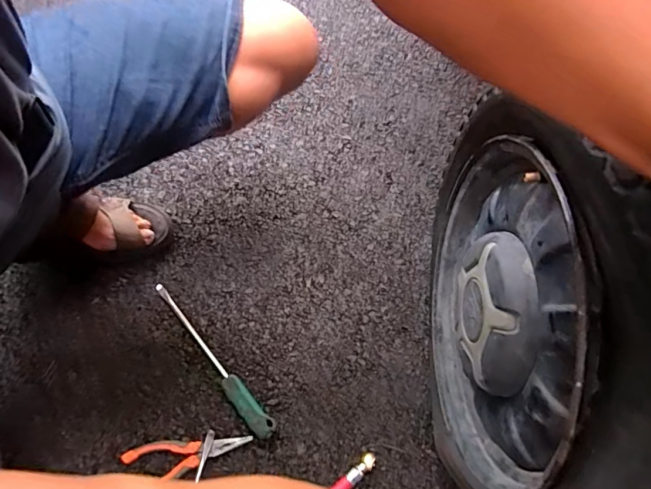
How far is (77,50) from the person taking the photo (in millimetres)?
437

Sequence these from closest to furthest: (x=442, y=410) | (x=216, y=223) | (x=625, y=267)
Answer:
(x=625, y=267) < (x=442, y=410) < (x=216, y=223)

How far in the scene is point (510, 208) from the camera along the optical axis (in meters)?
0.397

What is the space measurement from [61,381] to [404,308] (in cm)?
48.7

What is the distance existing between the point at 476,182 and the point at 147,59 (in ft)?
1.241

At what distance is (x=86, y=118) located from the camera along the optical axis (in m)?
0.449

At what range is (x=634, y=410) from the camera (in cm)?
23.6

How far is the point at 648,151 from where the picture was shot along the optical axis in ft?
0.557

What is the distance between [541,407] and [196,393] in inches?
17.28

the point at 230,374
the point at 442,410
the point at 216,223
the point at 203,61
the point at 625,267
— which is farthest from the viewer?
the point at 216,223

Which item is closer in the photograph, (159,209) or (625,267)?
(625,267)

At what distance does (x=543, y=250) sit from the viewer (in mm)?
329

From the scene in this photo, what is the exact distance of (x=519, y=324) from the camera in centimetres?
34.4

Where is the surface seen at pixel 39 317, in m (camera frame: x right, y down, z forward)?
(-0.410, 0.104, 0.629)

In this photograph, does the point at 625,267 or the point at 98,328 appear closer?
the point at 625,267

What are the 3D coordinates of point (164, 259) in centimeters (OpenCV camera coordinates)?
(-25.1, 2.4, 67.9)

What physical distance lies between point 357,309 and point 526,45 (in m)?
0.514

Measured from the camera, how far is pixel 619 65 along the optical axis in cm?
15.4

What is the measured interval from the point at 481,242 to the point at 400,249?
0.286 m

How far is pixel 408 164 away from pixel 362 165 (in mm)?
85

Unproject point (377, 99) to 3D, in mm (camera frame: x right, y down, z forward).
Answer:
(105, -291, 856)

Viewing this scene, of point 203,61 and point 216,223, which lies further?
point 216,223

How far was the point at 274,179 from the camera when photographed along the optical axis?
2.477 feet
